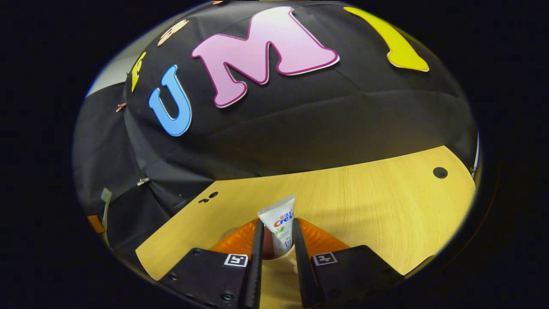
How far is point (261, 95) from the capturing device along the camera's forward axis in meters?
0.31

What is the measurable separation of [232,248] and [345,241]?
20.2cm

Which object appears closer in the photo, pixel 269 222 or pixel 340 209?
pixel 269 222

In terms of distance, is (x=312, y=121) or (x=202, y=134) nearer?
(x=312, y=121)

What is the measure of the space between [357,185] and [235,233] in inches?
12.19

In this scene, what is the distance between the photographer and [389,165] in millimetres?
291

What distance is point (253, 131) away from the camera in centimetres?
39.8

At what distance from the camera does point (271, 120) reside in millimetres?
355

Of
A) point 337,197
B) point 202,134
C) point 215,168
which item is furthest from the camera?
point 215,168

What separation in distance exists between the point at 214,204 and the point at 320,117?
20.14 inches

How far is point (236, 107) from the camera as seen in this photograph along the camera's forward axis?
13.91 inches

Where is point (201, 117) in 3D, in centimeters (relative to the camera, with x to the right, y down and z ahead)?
(-25.3, -15.8, 40.9)

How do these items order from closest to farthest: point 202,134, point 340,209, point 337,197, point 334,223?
1. point 334,223
2. point 340,209
3. point 337,197
4. point 202,134

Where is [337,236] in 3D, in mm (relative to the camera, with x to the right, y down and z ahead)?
(113, 161, 194)

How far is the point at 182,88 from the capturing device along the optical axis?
13.47 inches

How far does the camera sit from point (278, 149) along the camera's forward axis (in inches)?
16.61

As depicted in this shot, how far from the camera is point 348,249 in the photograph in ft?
0.20

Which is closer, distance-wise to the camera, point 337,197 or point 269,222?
point 269,222

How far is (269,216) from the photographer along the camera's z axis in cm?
11.0

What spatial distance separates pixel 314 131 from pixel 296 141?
6.2 centimetres

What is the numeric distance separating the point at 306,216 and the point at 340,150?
0.22m

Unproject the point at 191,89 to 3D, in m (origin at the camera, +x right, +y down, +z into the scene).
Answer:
(-0.275, -0.256, 0.341)

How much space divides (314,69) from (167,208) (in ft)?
3.92
